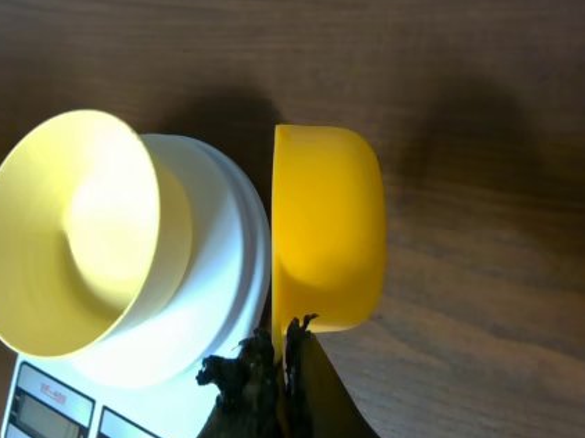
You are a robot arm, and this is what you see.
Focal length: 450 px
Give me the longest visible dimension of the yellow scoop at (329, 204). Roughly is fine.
62 mm

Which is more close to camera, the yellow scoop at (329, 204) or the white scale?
the yellow scoop

